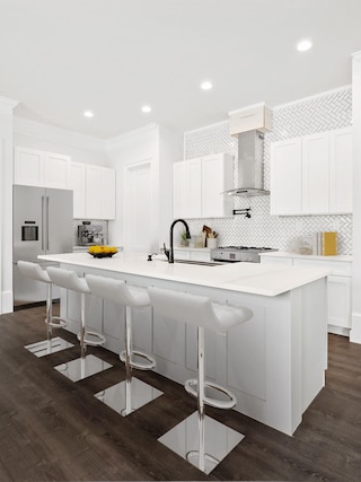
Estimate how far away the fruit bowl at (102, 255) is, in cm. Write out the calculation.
Edge pixels: (90, 254), (115, 253)
Physical size: about 26.8 cm
Size in the image = sqrt((115 - 90)^2 + (254 - 253)^2) = 25 px
Focal length: about 320 px
Depth = focal length * physical size / size in the image = 320 * 26.8 / 25 = 343.0 cm
